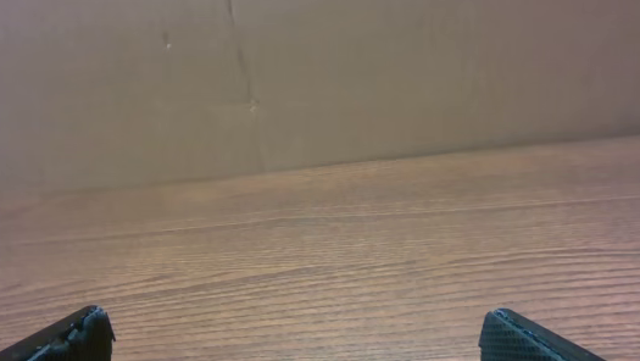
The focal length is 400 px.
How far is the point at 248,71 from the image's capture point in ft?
1.843

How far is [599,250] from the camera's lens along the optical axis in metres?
0.383

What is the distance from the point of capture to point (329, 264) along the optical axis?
41.1cm

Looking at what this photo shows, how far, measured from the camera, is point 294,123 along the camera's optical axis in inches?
23.64

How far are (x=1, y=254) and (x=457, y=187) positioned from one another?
0.618 meters

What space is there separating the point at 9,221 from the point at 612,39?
3.018 ft

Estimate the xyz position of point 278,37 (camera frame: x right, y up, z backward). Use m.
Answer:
(-0.057, 0.196, -0.539)

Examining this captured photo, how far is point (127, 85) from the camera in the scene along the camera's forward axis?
0.574 metres

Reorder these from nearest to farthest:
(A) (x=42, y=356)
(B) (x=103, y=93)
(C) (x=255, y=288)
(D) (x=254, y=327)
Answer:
(A) (x=42, y=356) < (D) (x=254, y=327) < (C) (x=255, y=288) < (B) (x=103, y=93)

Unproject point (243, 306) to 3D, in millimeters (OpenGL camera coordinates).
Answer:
(-72, -118, -366)

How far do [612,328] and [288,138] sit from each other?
444 millimetres

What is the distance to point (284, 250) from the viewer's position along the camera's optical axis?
44.1 cm

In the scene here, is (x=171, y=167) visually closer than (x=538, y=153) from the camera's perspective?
No

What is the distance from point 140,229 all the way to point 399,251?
0.344m

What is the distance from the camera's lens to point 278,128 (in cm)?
60.5

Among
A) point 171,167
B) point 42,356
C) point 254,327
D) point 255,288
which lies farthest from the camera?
point 171,167

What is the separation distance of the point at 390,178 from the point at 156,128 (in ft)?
1.206

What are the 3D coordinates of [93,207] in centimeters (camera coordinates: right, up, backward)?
(-36.0, -4.4, -60.3)

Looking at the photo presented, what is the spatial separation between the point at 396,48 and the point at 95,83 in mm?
443

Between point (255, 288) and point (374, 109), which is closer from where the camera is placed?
point (255, 288)

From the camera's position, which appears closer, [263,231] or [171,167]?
[263,231]

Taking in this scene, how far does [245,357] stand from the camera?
313 mm

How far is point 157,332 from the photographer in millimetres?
348
